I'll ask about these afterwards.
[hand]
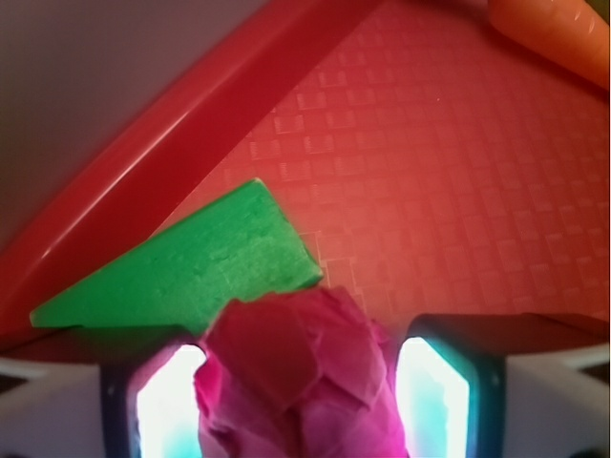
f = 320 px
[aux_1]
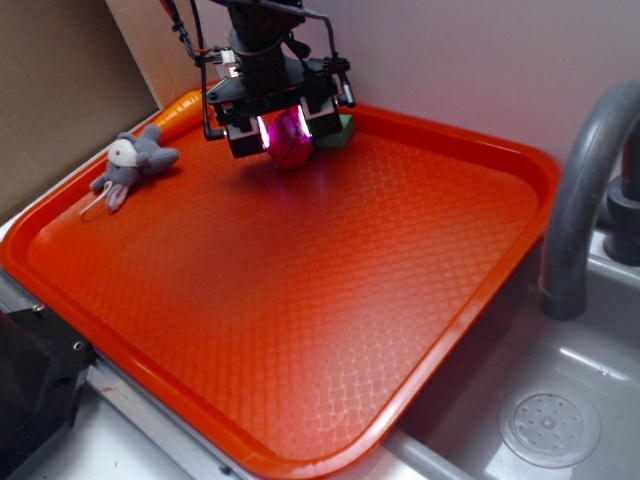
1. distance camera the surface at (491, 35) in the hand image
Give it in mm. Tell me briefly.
About 121 millimeters.
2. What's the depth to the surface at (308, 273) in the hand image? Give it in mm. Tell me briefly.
Close to 85 millimeters.
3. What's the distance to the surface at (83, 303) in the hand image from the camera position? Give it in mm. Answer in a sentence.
The surface at (83, 303) in the hand image sits about 79 millimeters away.
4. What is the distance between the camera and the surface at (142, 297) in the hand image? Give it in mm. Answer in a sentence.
The surface at (142, 297) in the hand image sits about 80 millimeters away.
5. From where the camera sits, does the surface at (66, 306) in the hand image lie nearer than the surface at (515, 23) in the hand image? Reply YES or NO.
YES
